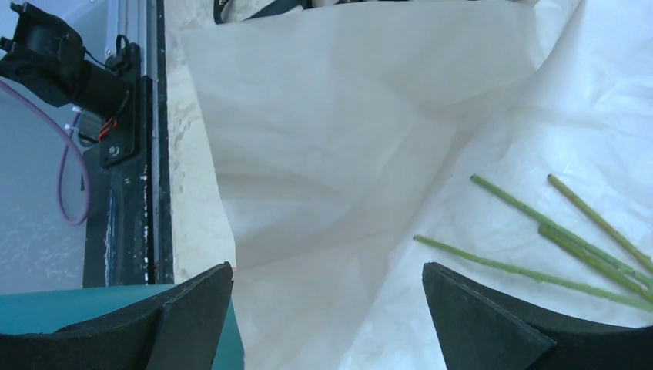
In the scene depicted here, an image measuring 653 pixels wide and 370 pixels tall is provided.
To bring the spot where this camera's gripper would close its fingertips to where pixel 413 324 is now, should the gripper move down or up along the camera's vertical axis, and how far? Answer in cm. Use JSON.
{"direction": "down", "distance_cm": 7.1}

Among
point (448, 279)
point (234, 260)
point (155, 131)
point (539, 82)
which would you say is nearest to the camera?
point (448, 279)

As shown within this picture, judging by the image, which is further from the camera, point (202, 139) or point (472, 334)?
point (202, 139)

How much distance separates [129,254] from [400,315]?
339 millimetres

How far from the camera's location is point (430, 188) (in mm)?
286

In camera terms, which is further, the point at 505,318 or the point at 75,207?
the point at 75,207

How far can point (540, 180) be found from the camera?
253 millimetres

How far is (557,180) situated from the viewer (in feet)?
0.807

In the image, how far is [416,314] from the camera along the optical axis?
264 millimetres

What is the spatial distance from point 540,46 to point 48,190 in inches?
27.08

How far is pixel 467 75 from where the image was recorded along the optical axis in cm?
28.8

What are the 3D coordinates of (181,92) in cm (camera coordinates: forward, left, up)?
(46.2, 21.0, 13.5)

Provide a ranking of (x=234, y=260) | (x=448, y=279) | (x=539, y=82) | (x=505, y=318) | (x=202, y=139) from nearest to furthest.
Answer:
(x=505, y=318)
(x=448, y=279)
(x=539, y=82)
(x=234, y=260)
(x=202, y=139)

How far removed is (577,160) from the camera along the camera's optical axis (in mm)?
247

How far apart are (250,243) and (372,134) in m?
0.167

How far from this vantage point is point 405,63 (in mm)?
293

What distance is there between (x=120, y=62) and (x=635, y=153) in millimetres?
633

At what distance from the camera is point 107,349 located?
0.208 ft

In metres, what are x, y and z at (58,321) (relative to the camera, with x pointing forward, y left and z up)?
(0.178, 0.148, -0.071)

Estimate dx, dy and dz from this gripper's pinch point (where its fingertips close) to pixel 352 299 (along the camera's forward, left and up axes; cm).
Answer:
(14.2, -1.9, -5.9)

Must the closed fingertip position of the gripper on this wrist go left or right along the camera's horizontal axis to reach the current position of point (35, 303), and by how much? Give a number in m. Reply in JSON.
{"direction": "left", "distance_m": 0.159}

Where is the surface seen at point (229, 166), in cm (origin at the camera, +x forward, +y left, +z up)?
(34.2, 10.5, 2.3)

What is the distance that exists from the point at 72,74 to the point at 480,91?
45.7 centimetres

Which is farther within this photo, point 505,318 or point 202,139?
point 202,139

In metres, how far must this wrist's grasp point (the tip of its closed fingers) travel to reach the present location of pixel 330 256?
0.163

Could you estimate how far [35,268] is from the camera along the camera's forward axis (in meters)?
0.485

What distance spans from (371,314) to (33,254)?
0.530 meters
